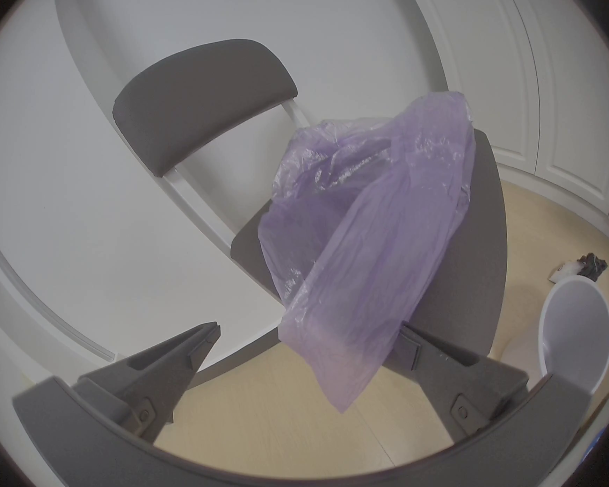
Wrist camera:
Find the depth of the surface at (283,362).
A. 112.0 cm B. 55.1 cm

B. 55.1 cm

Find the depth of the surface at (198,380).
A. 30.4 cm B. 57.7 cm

B. 57.7 cm

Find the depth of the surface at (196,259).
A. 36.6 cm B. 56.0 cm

A. 36.6 cm

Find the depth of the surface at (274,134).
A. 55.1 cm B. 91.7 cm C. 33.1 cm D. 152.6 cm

A. 55.1 cm

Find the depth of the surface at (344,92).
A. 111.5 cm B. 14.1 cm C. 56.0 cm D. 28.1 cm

C. 56.0 cm

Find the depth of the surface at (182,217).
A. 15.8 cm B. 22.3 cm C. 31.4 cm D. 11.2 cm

C. 31.4 cm

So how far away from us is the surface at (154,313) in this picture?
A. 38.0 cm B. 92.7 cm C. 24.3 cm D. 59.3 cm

A. 38.0 cm

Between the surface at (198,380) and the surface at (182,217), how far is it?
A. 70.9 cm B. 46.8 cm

A. 70.9 cm

